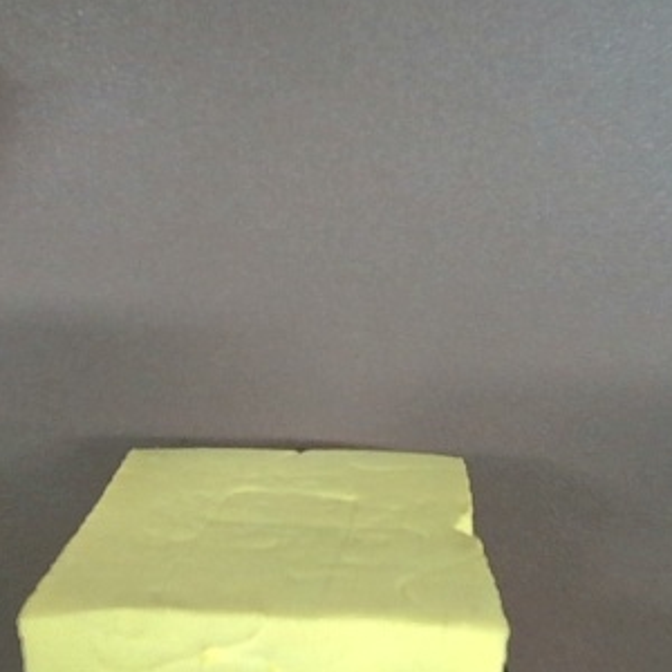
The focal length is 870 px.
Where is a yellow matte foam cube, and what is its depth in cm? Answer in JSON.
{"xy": [263, 637], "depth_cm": 10.3}
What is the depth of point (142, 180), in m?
0.191
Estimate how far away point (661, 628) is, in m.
0.199
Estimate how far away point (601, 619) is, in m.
0.199
